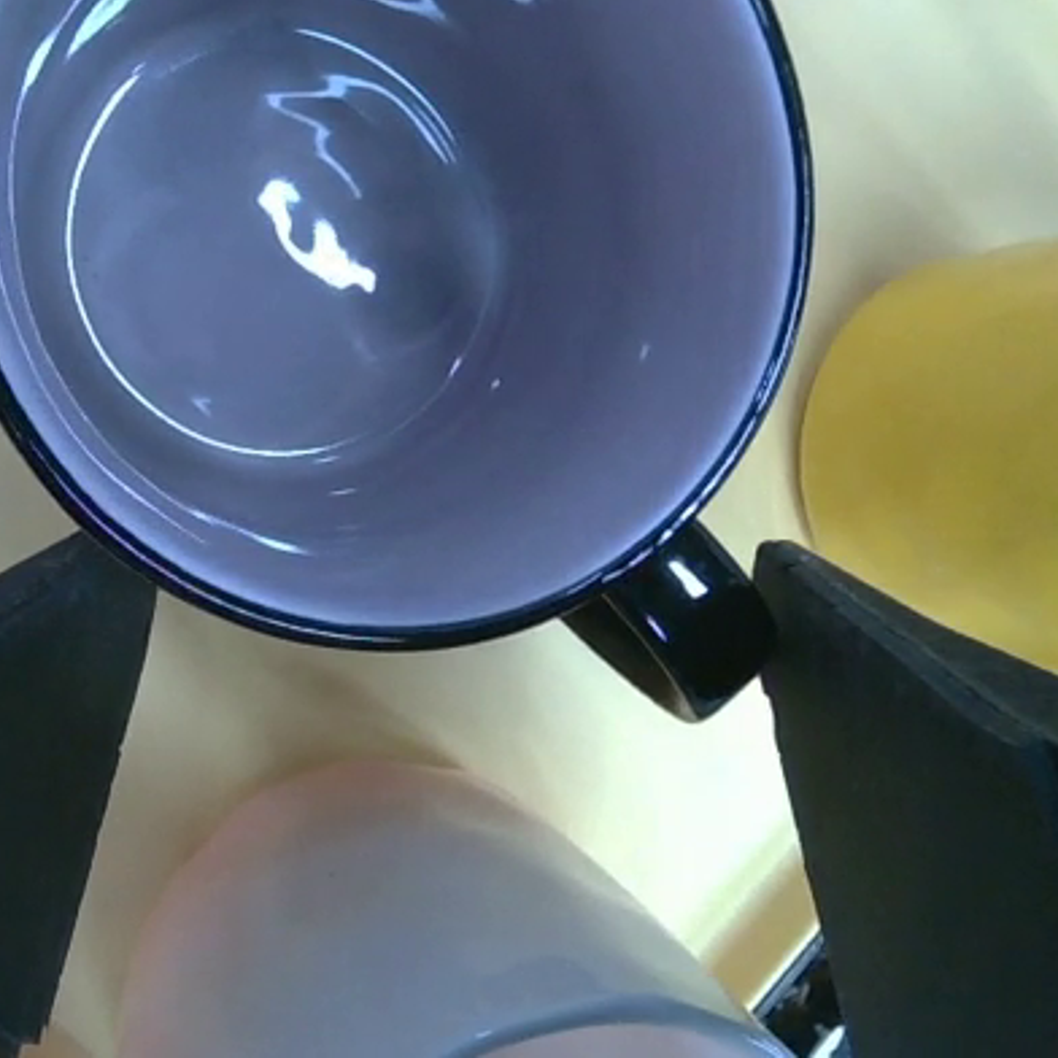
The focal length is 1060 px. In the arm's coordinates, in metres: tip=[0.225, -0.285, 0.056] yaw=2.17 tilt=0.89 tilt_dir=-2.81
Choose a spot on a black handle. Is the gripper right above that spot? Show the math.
Black handle: pixel (676, 622)
Going straight down, the gripper lands at: (448, 551)
Error right in the picture ≈ 0.020 m
Error up in the picture ≈ -0.005 m
Picture right, in the arm's axes = (cos(yaw), sin(yaw)) = (cos(2.17), sin(2.17)) = (-0.564, 0.826)
Picture up, in the arm's axes = (-sin(yaw), cos(yaw)) = (-0.826, -0.564)
Move = error right × picture right + error up × picture up = 0.020 × (-0.564, 0.826) + (-0.005) × (-0.826, -0.564) = (-0.007, 0.019) m
Goal = tip + move = (0.225, -0.285) + (-0.007, 0.019) = (0.218, -0.266) m
Length of the move = √((-0.007)² + 0.019²) = 0.02025 m
Lined up (within 0.02 m)? 0.02025 ≥ 0.02, so no
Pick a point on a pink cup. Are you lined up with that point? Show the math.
Pink cup: pixel (384, 924)
Going straight down, the gripper lands at: (448, 551)
Error right in the picture ≈ -0.012 m
Error up in the picture ≈ -0.045 m
Picture right, in the arm's axes = (cos(yaw), sin(yaw)) = (cos(2.17), sin(2.17)) = (-0.564, 0.826)
Picture up, in the arm's axes = (-sin(yaw), cos(yaw)) = (-0.826, -0.564)
Move = error right × picture right + error up × picture up = -0.012 × (-0.564, 0.826) + (-0.045) × (-0.826, -0.564) = (0.044, 0.015) m
Goal = tip + move = (0.225, -0.285) + (0.044, 0.015) = (0.269, -0.270) m
Length of the move = √(0.044² + 0.015²) = 0.046 m
Lined up (within 0.02 m)? 0.046 ≥ 0.02, so no
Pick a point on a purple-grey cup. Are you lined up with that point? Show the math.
Purple-grey cup: pixel (357, 168)
Going straight down, the gripper lands at: (448, 551)
Error right in the picture ≈ -0.010 m
Error up in the picture ≈ 0.056 m
Picture right, in the arm's axes = (cos(yaw), sin(yaw)) = (cos(2.17), sin(2.17)) = (-0.564, 0.826)
Picture up, in the arm's axes = (-sin(yaw), cos(yaw)) = (-0.826, -0.564)
Move = error right × picture right + error up × picture up = -0.010 × (-0.564, 0.826) + 0.056 × (-0.826, -0.564) = (-0.041, -0.040) m
Goal = tip + move = (0.225, -0.285) + (-0.041, -0.040) = (0.184, -0.325) m
Length of the move = √((-0.041)² + (-0.040)²) = 0.057 m
Lined up (within 0.02 m)? 0.057 ≥ 0.02, so no
